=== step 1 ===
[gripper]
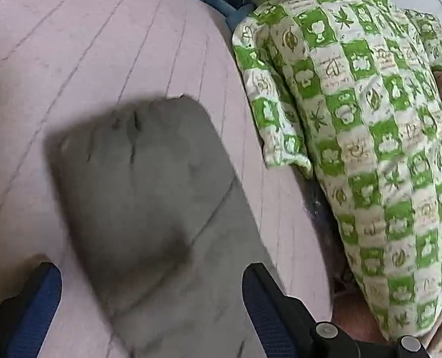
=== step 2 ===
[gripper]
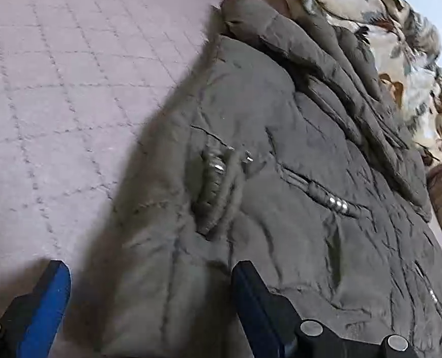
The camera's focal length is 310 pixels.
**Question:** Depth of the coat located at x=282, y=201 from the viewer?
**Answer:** That's 7.3 in.

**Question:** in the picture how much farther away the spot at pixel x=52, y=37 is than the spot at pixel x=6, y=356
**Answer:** 5.2 in.

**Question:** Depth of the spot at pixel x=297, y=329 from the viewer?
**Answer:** I'd estimate 3.0 in.

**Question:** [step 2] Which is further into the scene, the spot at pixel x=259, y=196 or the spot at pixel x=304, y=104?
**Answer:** That's the spot at pixel x=304, y=104.

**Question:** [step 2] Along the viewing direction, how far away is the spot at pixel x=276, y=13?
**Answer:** Approximately 15.6 in.

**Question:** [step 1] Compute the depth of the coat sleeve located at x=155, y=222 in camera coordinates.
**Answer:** The coat sleeve located at x=155, y=222 sits about 5.6 in away.

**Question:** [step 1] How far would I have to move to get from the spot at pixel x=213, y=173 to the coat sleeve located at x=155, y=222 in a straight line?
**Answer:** Around 2.5 in.

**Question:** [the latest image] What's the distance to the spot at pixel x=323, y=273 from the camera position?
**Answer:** Roughly 7.3 in.

